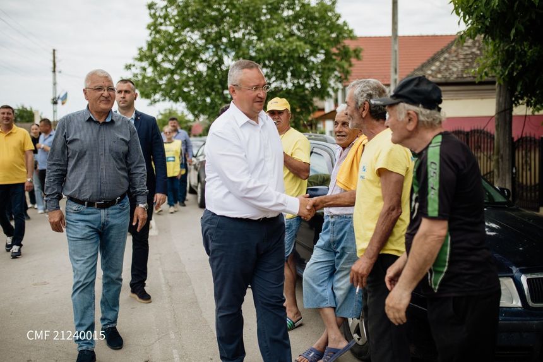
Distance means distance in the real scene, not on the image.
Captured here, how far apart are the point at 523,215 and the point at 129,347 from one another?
12.5 feet

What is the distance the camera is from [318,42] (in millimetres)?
23781

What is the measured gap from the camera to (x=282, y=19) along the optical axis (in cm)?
2330

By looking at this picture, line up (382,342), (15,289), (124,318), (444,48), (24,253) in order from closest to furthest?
(382,342) < (124,318) < (15,289) < (24,253) < (444,48)

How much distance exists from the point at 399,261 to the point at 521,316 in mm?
1202

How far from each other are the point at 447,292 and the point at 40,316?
434cm

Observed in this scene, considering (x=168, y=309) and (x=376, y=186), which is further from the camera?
(x=168, y=309)

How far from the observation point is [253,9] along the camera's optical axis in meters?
23.3

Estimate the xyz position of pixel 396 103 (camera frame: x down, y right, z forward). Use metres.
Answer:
(-0.37, 0.60, 2.42)

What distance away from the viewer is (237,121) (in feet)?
10.8

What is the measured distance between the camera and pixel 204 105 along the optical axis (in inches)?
943

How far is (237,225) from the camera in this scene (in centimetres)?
325

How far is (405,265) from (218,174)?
1.33 metres

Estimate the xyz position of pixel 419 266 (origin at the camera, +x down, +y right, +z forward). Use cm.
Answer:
(38, 67, 228)

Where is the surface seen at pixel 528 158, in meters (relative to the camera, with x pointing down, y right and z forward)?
(-0.58, 6.59, 12.91)

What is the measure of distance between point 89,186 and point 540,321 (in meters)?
3.40

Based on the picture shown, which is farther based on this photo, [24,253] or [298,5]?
[298,5]

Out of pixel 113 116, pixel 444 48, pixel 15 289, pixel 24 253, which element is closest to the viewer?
pixel 113 116

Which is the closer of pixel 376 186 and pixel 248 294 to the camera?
pixel 376 186

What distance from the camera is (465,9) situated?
6.40 m

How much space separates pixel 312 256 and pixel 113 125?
199cm

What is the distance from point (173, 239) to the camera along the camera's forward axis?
358 inches

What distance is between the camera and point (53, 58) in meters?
42.2
